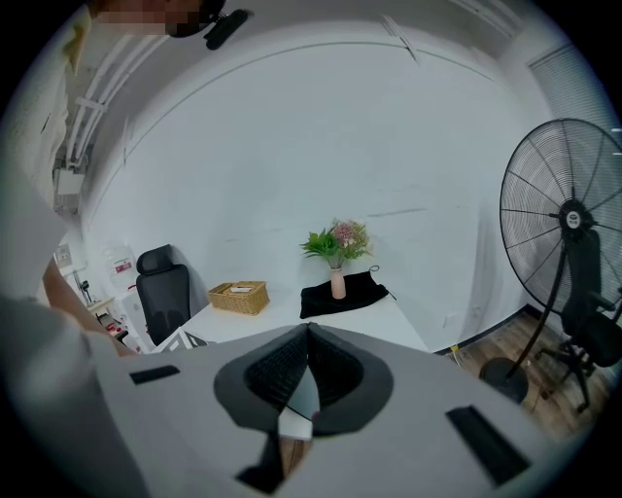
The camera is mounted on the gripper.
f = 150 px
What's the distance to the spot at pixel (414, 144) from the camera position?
50.1 centimeters
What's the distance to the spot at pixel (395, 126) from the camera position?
49.4 centimeters
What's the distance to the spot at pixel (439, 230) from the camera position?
57.1 centimeters
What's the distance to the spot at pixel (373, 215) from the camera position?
60.1 centimeters
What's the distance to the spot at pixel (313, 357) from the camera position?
9.4 centimeters
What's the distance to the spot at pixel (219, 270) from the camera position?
74.4 centimeters
